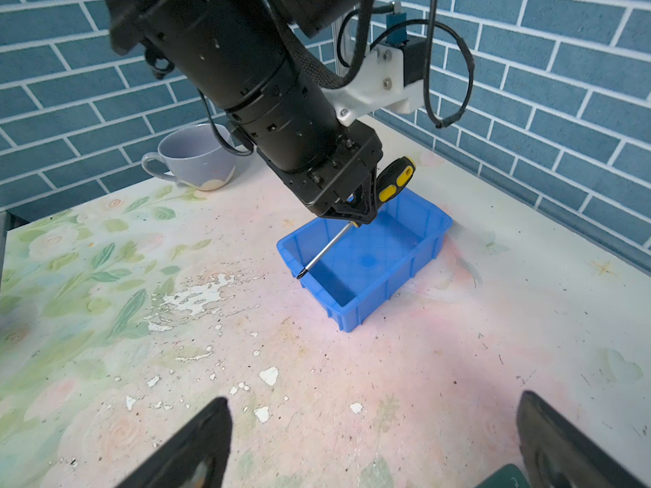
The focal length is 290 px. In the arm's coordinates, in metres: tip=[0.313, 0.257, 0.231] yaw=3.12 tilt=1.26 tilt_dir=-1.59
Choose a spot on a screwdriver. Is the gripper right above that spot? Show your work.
Screwdriver: at (394, 177)
Where the gripper would land: below the picture
Gap right in the picture ≈ 0.019 m
Gap up in the picture ≈ 0.160 m
Picture right, in the arm's axes = (cos(yaw), sin(yaw)) = (cos(3.12), sin(3.12)) = (-1.000, 0.022)
Picture up, in the arm's axes = (-sin(yaw), cos(yaw)) = (-0.022, -1.000)
Move = gap right × picture right + gap up × picture up = 0.019 × (-1.000, 0.022) + 0.160 × (-0.022, -1.000) = (-0.023, -0.160) m
New position = tip + move = (0.313, 0.257) + (-0.023, -0.160) = (0.290, 0.097) m
Distance to move = √((-0.023)² + (-0.160)²) = 0.162 m
Lined up (within 0.02 m)? 0.162 ≥ 0.02, so no
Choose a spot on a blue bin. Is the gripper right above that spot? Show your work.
Blue bin: at (383, 251)
Where the gripper would land: below the picture
Gap right in the picture ≈ 0.021 m
Gap up in the picture ≈ 0.265 m
Picture right, in the arm's axes = (cos(yaw), sin(yaw)) = (cos(3.12), sin(3.12)) = (-1.000, 0.022)
Picture up, in the arm's axes = (-sin(yaw), cos(yaw)) = (-0.022, -1.000)
Move = gap right × picture right + gap up × picture up = 0.021 × (-1.000, 0.022) + 0.265 × (-0.022, -1.000) = (-0.027, -0.265) m
New position = tip + move = (0.313, 0.257) + (-0.027, -0.265) = (0.286, -0.008) m
Distance to move = √((-0.027)² + (-0.265)²) = 0.266 m
Lined up (within 0.02 m)? 0.266 ≥ 0.02, so no
